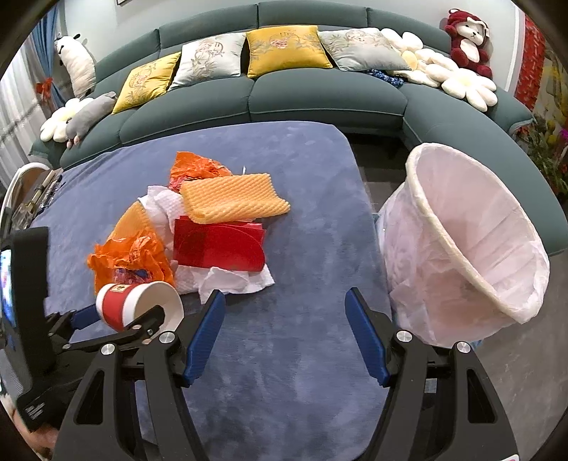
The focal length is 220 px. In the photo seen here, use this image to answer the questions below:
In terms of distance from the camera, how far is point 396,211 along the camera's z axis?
0.223 metres

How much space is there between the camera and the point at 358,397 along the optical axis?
0.159m

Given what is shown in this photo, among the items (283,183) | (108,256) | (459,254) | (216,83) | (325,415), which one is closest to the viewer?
(459,254)

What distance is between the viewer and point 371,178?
970 mm

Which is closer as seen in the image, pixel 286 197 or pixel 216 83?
pixel 286 197

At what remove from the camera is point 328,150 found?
0.372 meters

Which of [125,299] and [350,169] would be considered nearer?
[125,299]

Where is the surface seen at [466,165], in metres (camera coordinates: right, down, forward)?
(0.274, -0.110, 0.236)

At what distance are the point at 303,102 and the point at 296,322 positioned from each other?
84.6cm

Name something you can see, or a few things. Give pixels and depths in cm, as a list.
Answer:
- blue-covered table [302,372]: 17.9 cm
- green sofa [320,96]: 75.4 cm
- white-lined bin [472,241]: 28.0 cm

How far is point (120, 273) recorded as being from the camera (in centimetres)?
22.0

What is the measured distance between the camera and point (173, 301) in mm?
186

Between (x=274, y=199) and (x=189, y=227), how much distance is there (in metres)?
0.121

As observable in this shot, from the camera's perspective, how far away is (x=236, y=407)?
15.9 centimetres

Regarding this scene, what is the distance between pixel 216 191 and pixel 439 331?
0.919 feet

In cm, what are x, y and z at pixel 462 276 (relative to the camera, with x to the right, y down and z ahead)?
(13.8, 3.0, 12.9)

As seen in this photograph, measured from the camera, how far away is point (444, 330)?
173 mm

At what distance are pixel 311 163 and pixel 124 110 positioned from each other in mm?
1328
